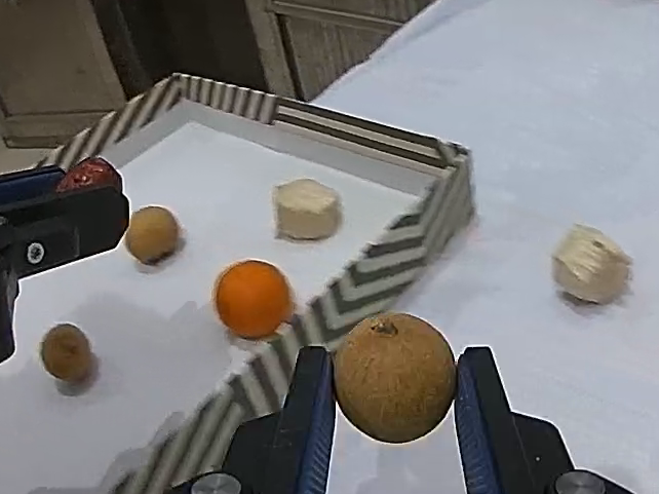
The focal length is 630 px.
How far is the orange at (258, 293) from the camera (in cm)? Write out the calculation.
Physical size ≈ 3.1 cm
Endpoints: (223, 323), (282, 274)
Apparent size = √((282 − 223)² + (323 − 274)²) = 77 px
Depth = focal length × physical size ÷ apparent size = 630 × 3.1 ÷ 77 = 25.4 cm
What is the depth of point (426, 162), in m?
0.297
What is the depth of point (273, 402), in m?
0.214
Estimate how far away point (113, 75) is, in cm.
187.8
